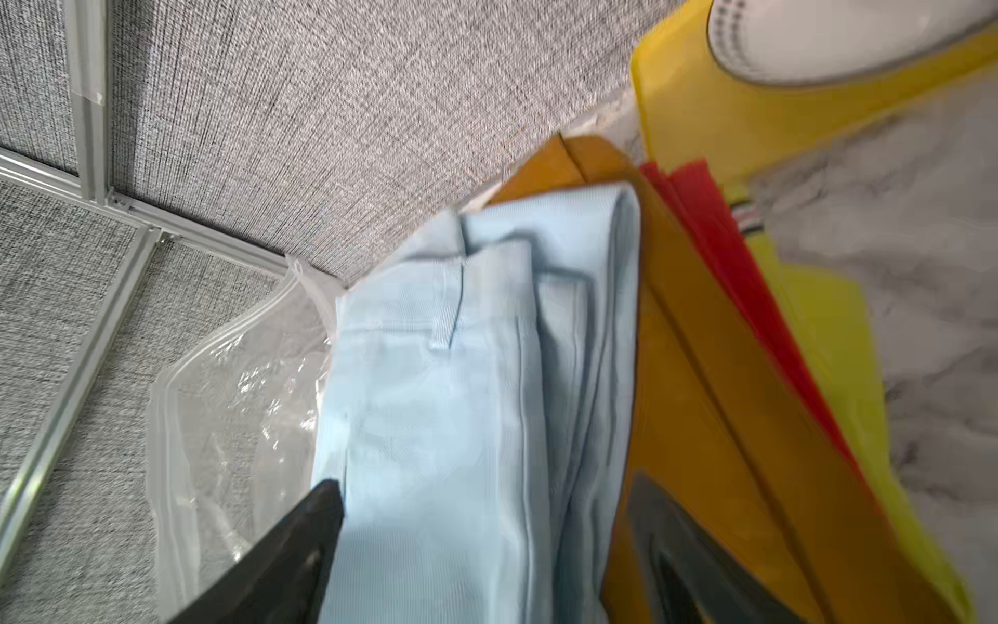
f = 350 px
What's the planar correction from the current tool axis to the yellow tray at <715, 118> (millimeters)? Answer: right 208, up 87
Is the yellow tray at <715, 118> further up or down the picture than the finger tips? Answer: up
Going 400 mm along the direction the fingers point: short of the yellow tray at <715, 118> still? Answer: no
